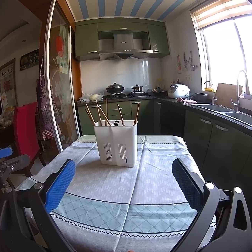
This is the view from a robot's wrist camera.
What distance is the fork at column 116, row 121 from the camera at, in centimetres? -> Maybe 42.6 centimetres.
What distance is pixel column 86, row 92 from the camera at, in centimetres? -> Maybe 223.3 centimetres.
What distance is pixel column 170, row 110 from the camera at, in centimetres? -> Maybe 143.7 centimetres.
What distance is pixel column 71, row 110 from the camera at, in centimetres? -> Maybe 161.4 centimetres.
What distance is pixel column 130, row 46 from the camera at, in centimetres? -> Maybe 181.8 centimetres.
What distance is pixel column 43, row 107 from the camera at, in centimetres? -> Maybe 106.4 centimetres.
